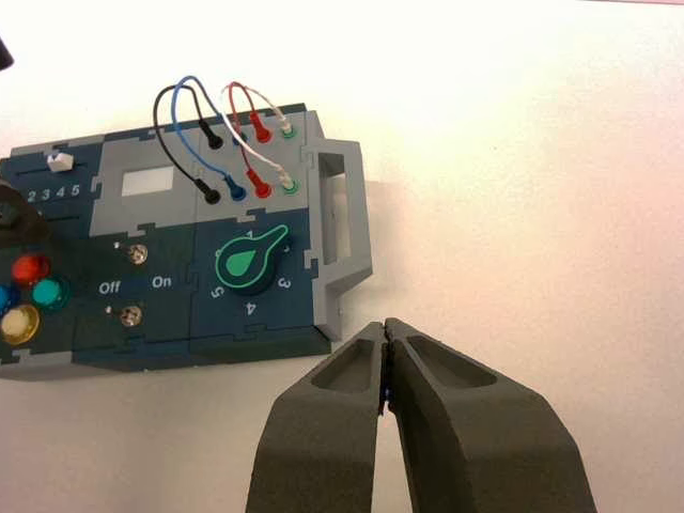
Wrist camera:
which is deeper the point at [277, 320] or the point at [231, 422]
point at [231, 422]
The point at [482, 93] from the point at [644, 98], distance? Answer in millimetres. Just the number.
167
How far is it from the point at [277, 320] over to the point at [231, 422]? Answer in millimetres. Just the number.
132
Which is closer to where the photo was taken from, the point at [482, 93] or the point at [550, 338]?
point at [550, 338]
Which of these two is further from the camera: the point at [523, 360], the point at [644, 98]?
point at [644, 98]
Give an estimate of the distance between the point at [408, 283] and the point at [523, 360]. Answer in millimetres. Just the number.
123
Find the distance between the point at [408, 283] and the camera. Answer in millimetres. Just the number.
435
